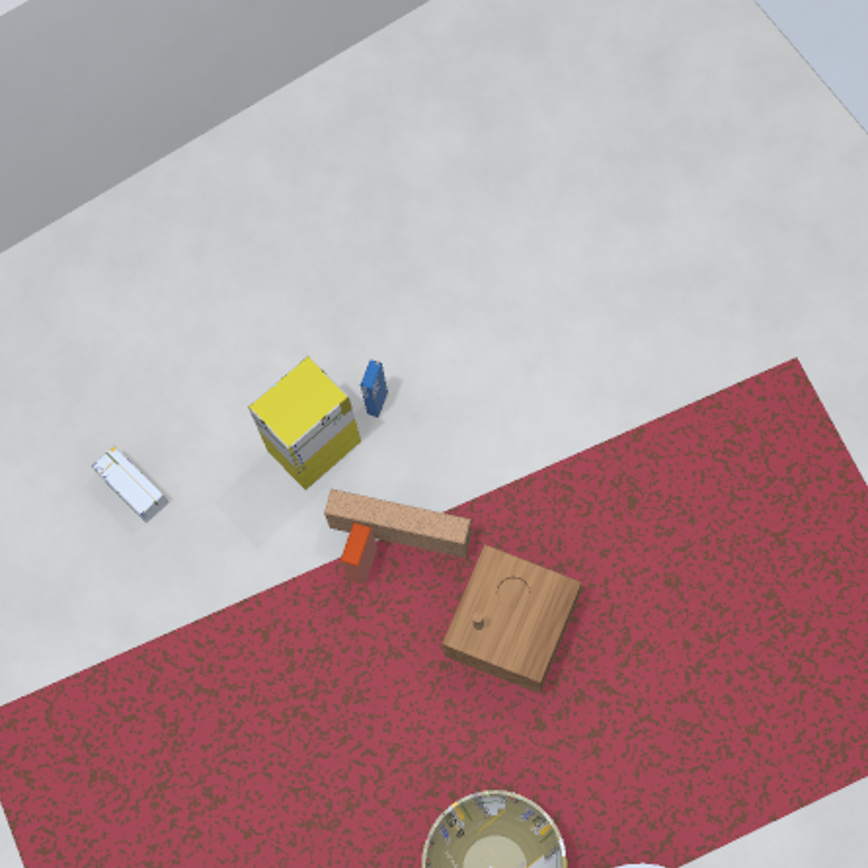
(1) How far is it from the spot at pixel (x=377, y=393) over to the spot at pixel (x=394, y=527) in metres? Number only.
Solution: 0.100
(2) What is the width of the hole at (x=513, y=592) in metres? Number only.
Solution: 0.022
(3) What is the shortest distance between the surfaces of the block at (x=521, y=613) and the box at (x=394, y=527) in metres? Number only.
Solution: 0.013
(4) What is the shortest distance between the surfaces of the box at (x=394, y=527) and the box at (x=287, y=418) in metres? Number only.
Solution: 0.023
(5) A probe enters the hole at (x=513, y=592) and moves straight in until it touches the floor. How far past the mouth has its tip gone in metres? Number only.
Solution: 0.004
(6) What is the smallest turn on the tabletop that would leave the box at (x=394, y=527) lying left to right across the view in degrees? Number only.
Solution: 14
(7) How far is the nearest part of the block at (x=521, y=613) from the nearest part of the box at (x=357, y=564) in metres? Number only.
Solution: 0.071
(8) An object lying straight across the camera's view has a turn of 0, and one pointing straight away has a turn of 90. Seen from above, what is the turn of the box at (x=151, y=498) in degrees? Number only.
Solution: 46
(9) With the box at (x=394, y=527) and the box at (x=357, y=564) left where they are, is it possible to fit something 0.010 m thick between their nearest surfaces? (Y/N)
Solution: N
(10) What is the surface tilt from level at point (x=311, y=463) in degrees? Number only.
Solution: 90
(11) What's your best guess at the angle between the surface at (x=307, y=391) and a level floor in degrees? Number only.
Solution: 0
